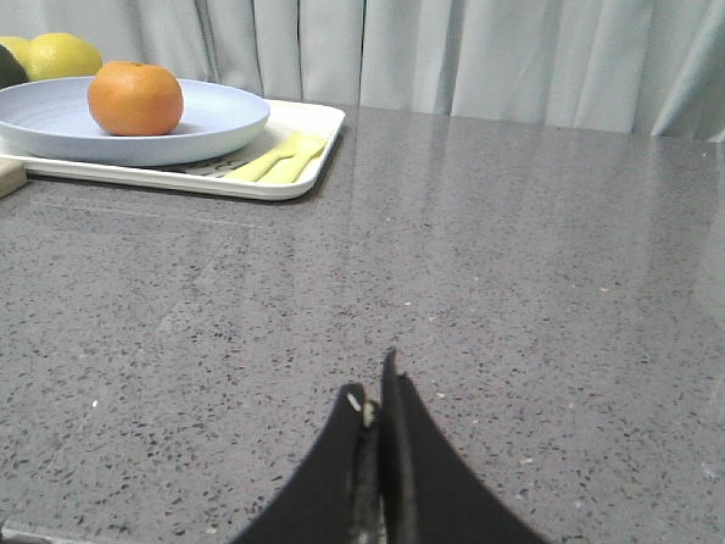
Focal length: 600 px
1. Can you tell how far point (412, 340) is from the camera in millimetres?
280
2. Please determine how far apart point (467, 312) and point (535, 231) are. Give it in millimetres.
134
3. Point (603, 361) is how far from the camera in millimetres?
278
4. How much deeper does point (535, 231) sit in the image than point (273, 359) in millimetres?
155
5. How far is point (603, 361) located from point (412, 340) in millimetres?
89
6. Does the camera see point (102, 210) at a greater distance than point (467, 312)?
yes
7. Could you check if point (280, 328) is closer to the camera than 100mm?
no
